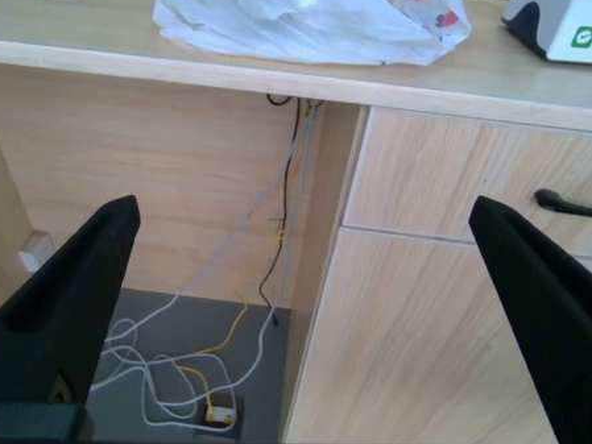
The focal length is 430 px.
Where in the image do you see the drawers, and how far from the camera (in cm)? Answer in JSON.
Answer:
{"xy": [513, 166], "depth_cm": 35.1}

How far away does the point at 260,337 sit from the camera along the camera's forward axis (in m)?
1.194

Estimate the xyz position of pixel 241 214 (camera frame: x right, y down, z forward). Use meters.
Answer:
(-0.129, -0.019, 1.055)

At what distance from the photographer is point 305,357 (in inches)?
22.92

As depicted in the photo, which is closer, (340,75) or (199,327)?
(340,75)

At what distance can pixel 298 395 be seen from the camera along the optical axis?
65.2cm

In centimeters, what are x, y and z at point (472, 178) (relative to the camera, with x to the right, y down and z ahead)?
(14.5, -3.6, 36.3)

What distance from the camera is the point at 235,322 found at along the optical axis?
4.000 ft

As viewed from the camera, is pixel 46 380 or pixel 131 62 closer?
pixel 46 380

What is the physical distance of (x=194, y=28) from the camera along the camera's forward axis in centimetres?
35.2

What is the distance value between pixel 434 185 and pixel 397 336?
0.211 m

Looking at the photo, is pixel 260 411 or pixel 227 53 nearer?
pixel 227 53

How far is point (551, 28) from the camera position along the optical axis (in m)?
0.383

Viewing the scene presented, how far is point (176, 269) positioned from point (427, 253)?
933 millimetres

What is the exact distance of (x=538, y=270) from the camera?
0.104 metres

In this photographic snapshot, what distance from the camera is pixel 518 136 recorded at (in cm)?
33.4

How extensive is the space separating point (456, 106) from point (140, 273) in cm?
110.0

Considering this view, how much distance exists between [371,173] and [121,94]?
68.4 cm
